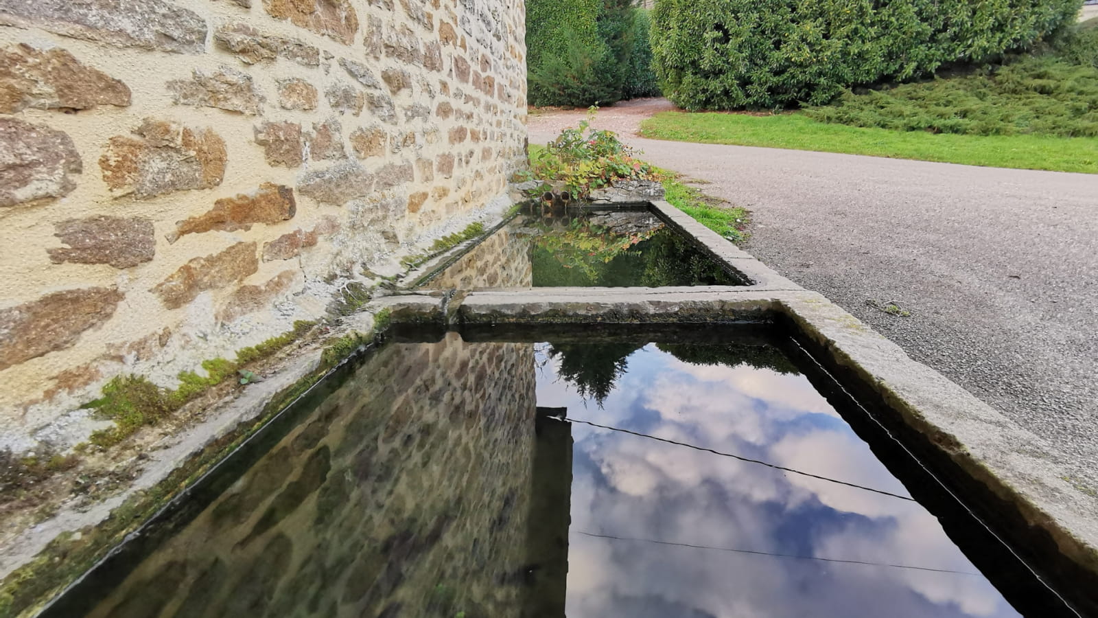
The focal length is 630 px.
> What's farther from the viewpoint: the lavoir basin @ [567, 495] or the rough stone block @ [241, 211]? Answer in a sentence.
Out of the lavoir basin @ [567, 495] and the rough stone block @ [241, 211], the one further from the camera is the rough stone block.
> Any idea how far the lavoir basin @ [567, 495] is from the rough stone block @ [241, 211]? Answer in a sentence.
The distance from the lavoir basin @ [567, 495] to the rough stone block @ [241, 211] is 3.0 feet.
